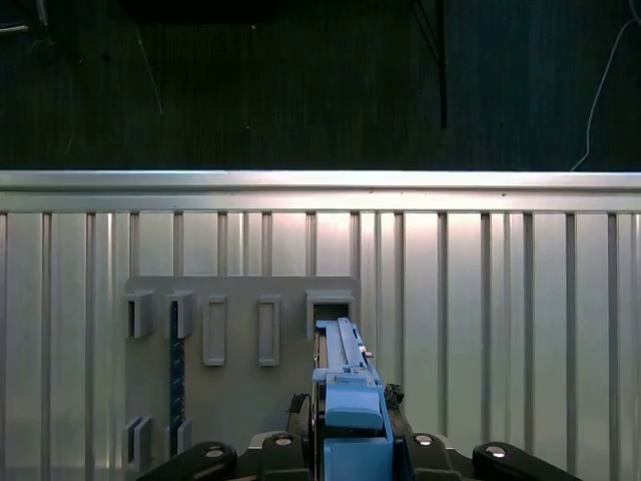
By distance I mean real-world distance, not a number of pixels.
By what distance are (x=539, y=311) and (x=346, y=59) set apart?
3.394 ft

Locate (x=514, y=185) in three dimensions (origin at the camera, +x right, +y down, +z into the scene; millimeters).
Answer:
(177, -54, 360)

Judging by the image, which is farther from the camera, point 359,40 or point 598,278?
point 359,40

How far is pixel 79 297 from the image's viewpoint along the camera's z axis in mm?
351

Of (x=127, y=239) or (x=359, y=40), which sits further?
(x=359, y=40)

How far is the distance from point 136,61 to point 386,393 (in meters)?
1.321

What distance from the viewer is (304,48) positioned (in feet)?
3.870

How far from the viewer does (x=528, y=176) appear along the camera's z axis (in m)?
0.359

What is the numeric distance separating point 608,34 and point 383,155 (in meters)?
0.800

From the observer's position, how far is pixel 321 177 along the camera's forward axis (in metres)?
0.356

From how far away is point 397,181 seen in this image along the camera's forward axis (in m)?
0.359

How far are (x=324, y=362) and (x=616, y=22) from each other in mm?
1556

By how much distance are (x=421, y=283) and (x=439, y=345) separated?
0.193 ft

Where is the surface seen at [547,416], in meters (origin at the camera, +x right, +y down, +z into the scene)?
(0.208, 0.157, 0.359)

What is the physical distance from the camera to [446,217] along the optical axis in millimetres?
362

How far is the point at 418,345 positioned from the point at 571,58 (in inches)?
50.25

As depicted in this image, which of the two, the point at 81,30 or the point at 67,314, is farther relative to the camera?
the point at 81,30

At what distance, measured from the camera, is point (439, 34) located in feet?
3.538

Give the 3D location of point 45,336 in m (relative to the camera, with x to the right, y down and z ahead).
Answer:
(-0.247, 0.082, 0.351)

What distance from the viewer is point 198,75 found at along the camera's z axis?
117.6cm

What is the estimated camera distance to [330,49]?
1.181 m
